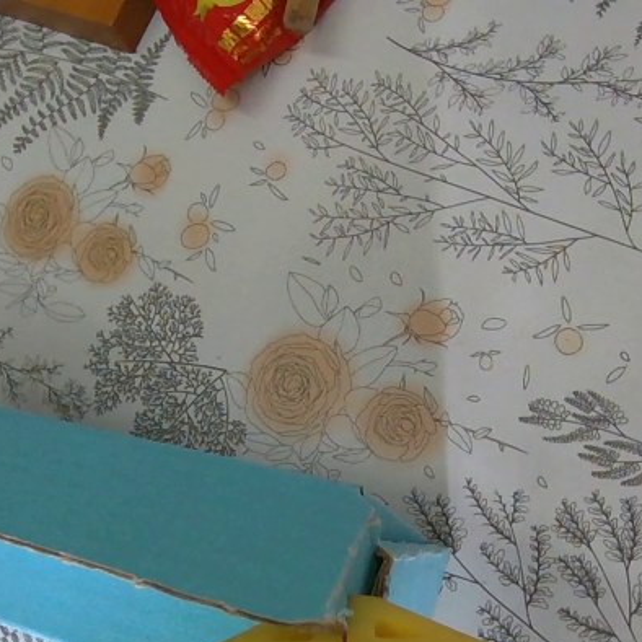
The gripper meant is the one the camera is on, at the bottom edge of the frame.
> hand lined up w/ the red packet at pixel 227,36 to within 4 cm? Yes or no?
No
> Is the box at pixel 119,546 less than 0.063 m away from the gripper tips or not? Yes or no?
Yes
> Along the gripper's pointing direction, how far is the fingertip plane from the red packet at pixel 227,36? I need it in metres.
Estimated 0.218 m.
